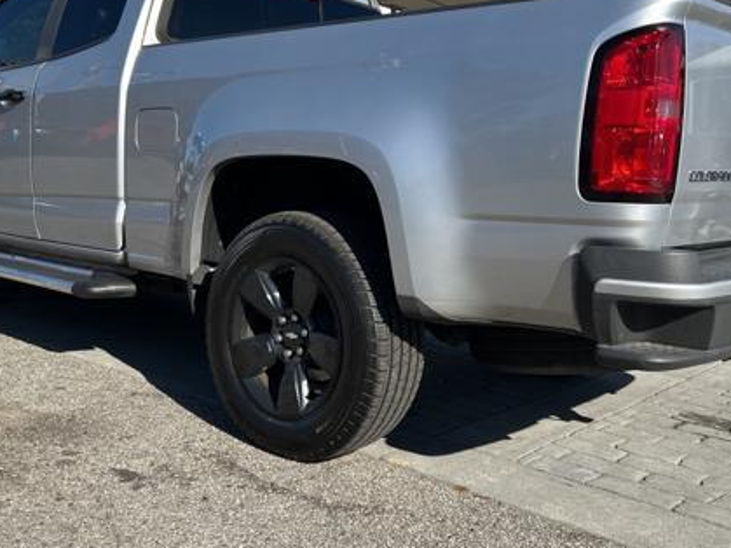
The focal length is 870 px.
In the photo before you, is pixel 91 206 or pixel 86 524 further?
pixel 91 206

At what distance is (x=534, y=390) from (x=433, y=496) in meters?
1.59

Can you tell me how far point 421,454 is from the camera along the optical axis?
138 inches

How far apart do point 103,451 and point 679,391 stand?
3080 mm

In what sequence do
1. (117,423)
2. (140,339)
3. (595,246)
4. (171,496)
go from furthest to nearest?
(140,339)
(117,423)
(171,496)
(595,246)

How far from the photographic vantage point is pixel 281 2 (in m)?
4.47

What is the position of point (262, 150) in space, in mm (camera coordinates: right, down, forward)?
(-380, -454, 3187)

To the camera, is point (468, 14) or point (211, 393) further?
point (211, 393)

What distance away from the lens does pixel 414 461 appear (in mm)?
3428

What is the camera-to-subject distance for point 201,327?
5.63m

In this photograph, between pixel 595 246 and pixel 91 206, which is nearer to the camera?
pixel 595 246

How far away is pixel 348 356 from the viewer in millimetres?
3046

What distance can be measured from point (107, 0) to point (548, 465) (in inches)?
115

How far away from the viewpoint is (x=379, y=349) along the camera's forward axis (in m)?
2.99

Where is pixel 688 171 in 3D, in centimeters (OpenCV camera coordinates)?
(91, -29, 245)

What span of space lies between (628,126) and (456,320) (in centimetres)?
83

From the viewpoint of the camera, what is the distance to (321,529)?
9.21 feet

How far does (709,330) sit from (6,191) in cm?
357

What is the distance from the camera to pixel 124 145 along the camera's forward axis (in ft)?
12.2

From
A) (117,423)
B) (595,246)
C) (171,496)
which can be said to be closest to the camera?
(595,246)

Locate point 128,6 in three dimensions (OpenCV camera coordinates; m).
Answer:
(-1.09, -1.22, 3.91)

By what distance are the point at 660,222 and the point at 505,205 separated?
0.44 metres

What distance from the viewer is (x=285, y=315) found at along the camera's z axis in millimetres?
3291
